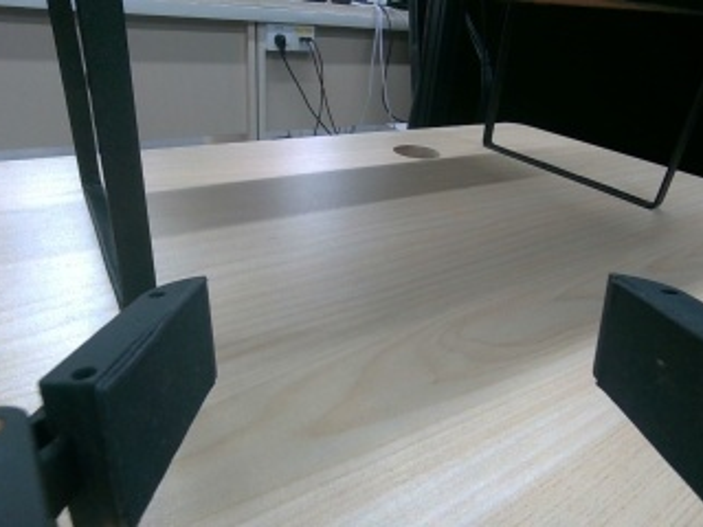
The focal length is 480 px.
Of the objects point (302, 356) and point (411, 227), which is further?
point (411, 227)

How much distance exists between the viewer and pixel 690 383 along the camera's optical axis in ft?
0.253

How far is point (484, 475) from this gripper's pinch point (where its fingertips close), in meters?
0.114

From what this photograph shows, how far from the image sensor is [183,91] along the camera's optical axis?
1.266 metres

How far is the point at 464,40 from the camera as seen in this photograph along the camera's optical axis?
5.011ft

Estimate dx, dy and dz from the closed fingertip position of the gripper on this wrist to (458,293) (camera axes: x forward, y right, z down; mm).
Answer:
(197, 56, 12)

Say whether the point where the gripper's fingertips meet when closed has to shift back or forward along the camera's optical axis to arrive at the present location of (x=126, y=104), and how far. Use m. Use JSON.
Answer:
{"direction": "forward", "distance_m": 0.049}

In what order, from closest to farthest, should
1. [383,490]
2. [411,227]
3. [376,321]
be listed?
[383,490]
[376,321]
[411,227]

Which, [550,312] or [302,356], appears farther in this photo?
[550,312]

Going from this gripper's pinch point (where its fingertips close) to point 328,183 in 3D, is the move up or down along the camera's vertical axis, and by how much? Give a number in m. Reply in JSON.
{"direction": "up", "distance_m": 0.088}

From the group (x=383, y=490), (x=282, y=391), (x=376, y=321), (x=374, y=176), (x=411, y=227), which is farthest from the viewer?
(x=374, y=176)

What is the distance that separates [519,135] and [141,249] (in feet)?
2.334

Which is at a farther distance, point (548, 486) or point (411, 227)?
point (411, 227)

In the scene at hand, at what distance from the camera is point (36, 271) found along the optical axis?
293 mm

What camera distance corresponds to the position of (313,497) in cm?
17.4

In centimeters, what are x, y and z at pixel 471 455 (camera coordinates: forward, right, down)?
(19.6, 5.0, 8.0)

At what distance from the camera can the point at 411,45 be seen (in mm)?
1657

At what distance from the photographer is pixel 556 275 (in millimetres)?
344

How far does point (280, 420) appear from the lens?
20.5 centimetres

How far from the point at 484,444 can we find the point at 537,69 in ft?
3.717

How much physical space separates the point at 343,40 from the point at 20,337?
1.473 metres

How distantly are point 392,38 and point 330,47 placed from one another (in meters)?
0.258

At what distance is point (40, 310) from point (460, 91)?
1.558 metres

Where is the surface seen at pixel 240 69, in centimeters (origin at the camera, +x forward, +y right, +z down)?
(132.8, -30.6, -53.8)

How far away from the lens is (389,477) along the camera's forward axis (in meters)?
0.184

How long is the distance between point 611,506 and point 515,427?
0.152ft

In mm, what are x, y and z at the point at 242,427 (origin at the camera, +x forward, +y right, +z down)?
(200, -45, 68)
